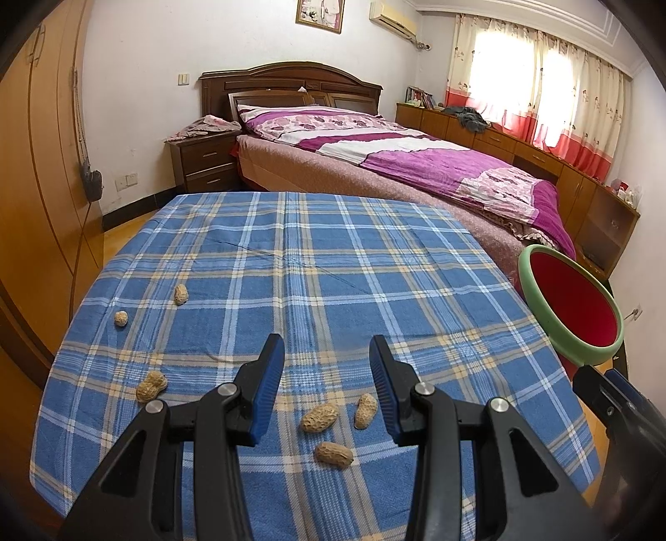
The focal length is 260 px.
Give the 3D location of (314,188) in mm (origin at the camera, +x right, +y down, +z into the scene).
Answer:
(-72, -404, 1140)

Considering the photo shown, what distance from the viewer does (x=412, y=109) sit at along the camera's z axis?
2.79 meters

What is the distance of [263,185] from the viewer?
1464 mm

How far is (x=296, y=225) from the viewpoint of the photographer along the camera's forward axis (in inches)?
14.56

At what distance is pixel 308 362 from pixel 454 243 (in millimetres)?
313

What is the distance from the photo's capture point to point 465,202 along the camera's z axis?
752 mm

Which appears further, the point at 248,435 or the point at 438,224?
the point at 438,224

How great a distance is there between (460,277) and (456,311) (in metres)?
0.07

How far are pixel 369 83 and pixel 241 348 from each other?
10.259ft

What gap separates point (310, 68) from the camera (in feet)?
5.83

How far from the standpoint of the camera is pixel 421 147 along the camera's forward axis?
4.635 feet

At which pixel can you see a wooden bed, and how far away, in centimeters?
(375, 167), 97.6 centimeters

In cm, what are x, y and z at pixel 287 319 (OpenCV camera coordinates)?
(-3.9, 4.1, 23.3)

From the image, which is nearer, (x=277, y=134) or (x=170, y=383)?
(x=170, y=383)

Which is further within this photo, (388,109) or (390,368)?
(388,109)

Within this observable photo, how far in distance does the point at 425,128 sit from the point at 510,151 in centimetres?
115.8

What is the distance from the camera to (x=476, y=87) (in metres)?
2.25

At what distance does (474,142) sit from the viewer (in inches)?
94.65
